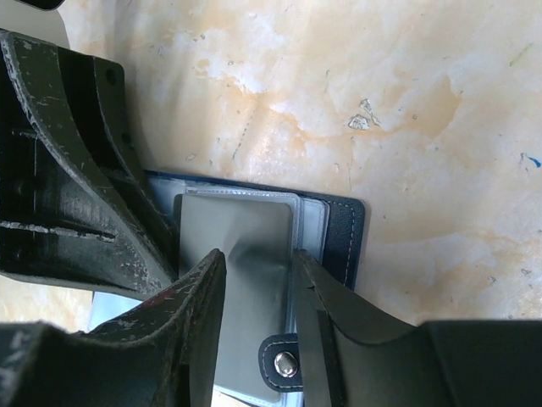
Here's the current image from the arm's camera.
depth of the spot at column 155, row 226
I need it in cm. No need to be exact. Depth: 17 cm.
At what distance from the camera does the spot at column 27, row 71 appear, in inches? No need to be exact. 6 in, roughly.
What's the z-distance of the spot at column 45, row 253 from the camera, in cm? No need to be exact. Close to 16 cm.
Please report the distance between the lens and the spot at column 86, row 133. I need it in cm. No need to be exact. Maybe 18 cm.
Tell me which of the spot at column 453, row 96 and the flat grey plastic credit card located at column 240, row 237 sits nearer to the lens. That's the spot at column 453, row 96.
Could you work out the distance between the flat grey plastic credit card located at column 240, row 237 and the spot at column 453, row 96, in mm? It comes to 98 mm.
